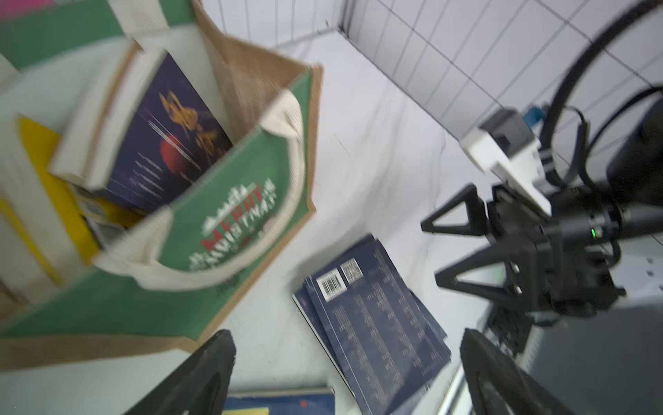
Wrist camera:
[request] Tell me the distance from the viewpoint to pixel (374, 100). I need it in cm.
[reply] 59.7 cm
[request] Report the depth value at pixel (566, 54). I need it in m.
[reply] 0.443 m
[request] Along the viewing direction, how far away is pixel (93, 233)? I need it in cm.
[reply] 16.5 cm
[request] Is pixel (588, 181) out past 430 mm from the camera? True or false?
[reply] False
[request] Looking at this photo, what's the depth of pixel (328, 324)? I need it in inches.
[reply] 12.0 in
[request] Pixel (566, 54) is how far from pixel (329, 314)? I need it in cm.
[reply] 61.8 cm
